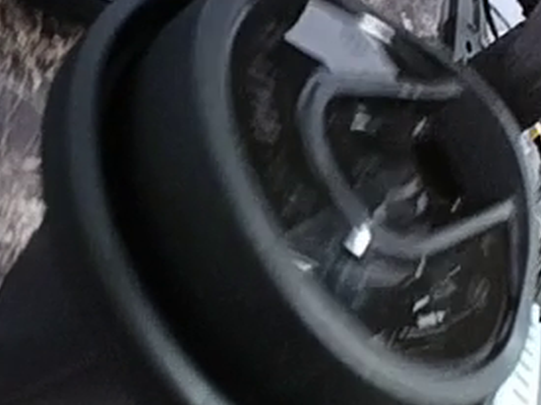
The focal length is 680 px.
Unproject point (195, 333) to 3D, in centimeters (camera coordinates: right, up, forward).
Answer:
(-0.8, -1.4, 7.2)

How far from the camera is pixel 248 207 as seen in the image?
0.221ft

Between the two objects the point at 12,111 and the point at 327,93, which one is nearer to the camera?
the point at 327,93

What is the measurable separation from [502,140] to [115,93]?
67mm

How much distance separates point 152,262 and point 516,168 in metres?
0.07

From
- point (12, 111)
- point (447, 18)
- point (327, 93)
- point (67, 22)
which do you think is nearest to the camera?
point (327, 93)

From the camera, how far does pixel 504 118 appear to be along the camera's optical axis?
0.374 feet

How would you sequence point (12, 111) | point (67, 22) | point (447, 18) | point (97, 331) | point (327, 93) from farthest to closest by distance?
point (447, 18) → point (67, 22) → point (12, 111) → point (327, 93) → point (97, 331)

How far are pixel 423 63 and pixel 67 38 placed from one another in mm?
171

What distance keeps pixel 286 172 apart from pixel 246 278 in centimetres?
1.7

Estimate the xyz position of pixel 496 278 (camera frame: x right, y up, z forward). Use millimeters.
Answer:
(35, -11, 100)

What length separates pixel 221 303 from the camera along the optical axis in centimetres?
6.9

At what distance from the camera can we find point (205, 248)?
69mm

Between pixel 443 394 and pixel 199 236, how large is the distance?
3.5cm

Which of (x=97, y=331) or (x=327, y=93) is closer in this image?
(x=97, y=331)

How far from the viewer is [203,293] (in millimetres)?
70

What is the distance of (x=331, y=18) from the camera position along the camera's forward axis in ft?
0.32

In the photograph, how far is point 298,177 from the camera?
0.263 feet

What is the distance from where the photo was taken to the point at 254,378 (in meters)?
0.07

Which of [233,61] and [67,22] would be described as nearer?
[233,61]

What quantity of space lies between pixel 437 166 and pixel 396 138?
0.035 ft

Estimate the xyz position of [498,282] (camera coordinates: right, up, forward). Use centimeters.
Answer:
(3.5, -1.2, 9.9)

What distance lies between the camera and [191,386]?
2.74 inches
